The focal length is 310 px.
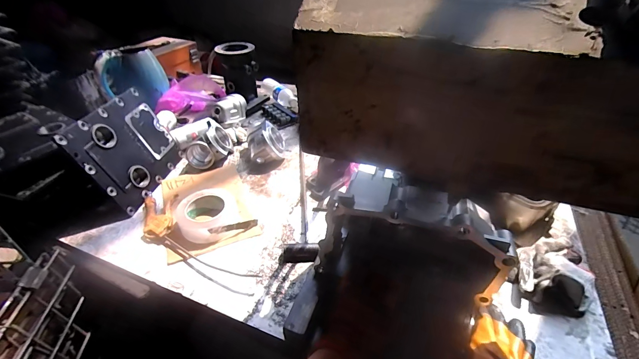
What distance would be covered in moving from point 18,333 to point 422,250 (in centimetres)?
64.6

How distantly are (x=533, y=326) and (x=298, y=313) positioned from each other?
1.237 feet

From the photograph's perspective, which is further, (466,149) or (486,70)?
(466,149)

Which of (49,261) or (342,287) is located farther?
(49,261)

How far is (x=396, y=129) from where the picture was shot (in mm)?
241

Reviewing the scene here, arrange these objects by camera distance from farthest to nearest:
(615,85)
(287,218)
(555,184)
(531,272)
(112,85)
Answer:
(112,85) → (287,218) → (531,272) → (555,184) → (615,85)

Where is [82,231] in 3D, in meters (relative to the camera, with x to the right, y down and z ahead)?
(-0.509, 0.111, 0.660)

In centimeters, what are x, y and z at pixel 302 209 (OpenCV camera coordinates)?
(-3.8, 6.8, 69.8)

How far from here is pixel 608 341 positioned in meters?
0.470

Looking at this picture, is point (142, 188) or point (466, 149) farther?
point (142, 188)

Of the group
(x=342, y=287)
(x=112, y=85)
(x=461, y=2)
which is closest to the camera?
(x=461, y=2)

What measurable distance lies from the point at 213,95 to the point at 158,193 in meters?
0.534

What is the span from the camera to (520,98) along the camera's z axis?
0.637ft

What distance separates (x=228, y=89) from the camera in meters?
1.074

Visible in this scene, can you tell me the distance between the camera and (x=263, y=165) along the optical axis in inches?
33.31

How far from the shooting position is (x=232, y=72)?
1.017m

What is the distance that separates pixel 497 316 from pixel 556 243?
256 millimetres

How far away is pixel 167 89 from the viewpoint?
1.093m

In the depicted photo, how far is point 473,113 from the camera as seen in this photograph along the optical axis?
213mm

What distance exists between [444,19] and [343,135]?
0.109 m

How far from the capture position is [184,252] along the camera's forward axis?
60.4 cm

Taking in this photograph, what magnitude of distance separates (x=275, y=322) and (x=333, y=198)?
0.826 feet

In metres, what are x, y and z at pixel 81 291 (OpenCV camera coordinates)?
(-0.459, 0.217, 0.593)
